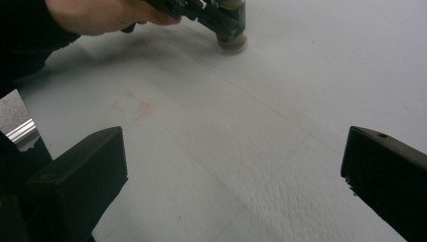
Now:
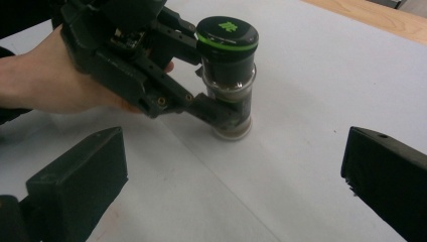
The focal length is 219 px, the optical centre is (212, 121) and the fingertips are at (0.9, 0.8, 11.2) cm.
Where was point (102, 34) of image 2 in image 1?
out of view
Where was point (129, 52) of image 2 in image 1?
out of view
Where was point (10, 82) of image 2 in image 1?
[71, 4]
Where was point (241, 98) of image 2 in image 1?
[237, 6]
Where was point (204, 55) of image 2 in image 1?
out of view
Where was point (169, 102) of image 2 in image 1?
[186, 3]
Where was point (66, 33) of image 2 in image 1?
out of view
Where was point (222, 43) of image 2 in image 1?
out of view
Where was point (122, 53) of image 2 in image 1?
out of view
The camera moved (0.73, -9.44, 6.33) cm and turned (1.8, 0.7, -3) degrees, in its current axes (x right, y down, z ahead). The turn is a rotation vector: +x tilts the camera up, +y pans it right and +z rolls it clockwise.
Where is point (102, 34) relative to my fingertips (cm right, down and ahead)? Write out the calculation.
In image 1: out of view, so can't triangulate
Estimated depth ≈ 13.1 cm
Right of the camera = (x - centre x) * depth / focal length = (102 - 212) * 13.1 / 219 = -6.6 cm
Down from the camera = (y - centre y) * depth / focal length = (34 - 121) * 13.1 / 219 = -5.2 cm
From the fingertips = (right, down, depth) - fingertips = (-6.6, -5.2, 13.1) - (0.9, 0.8, 11.2) = (-7.5, -6.0, 1.9) cm
Would the fingertips close on that exact spot? no
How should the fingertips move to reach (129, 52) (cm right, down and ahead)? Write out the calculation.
In image 1: out of view, so can't triangulate
Estimated depth ≈ 13.9 cm
Right of the camera = (x - centre x) * depth / focal length = (129 - 212) * 13.9 / 219 = -5.3 cm
Down from the camera = (y - centre y) * depth / focal length = (52 - 121) * 13.9 / 219 = -4.4 cm
From the fingertips = (right, down, depth) - fingertips = (-5.3, -4.4, 13.9) - (0.9, 0.8, 11.2) = (-6.2, -5.2, 2.7) cm
Would the fingertips close on that exact spot? no
